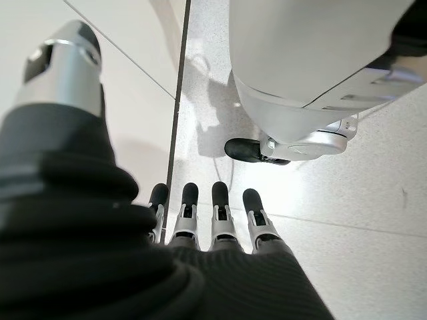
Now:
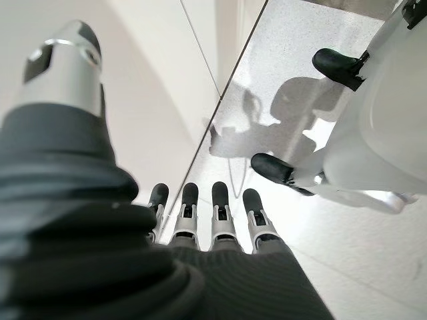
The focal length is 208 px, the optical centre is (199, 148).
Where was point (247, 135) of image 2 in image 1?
[214, 127]
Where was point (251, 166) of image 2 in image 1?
[227, 154]
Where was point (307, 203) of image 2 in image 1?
[288, 171]
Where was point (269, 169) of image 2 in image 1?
[243, 151]
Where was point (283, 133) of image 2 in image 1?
[246, 114]
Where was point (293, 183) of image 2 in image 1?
[267, 157]
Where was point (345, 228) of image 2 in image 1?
[328, 182]
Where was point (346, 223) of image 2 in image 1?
[327, 177]
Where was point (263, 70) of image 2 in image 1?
[208, 62]
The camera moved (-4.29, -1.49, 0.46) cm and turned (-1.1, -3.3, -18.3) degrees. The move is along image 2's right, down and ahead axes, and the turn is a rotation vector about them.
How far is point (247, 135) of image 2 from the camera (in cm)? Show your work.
Same point in image 1: (214, 127)
Lens distortion: small
Without the rotation = (214, 127) rotated by (1.1, 3.3, 18.3) degrees = (232, 131)
Shift in x = 232 - 247 = -15 px
Pixels from centre = 232 - 199 = 33 px
Depth = (focal length * move right - pixels from centre * move ahead) / shift = (208 * (-4.29) - 33 * 0.46) / (-15) = (-892.32 - 15.18) / (-15) = -907.5 / (-15) = 60.5 cm
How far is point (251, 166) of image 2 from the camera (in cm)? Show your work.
Same point in image 1: (227, 154)
Lens distortion: small
Without the rotation = (227, 154) rotated by (1.1, 3.3, 18.3) degrees = (236, 161)
Shift in x = 236 - 251 = -15 px
Pixels from centre = 236 - 199 = 37 px
Depth = (focal length * move right - pixels from centre * move ahead) / shift = (208 * (-4.29) - 37 * 0.46) / (-15) = (-892.32 - 17.02) / (-15) = -909.34 / (-15) = 60.6 cm
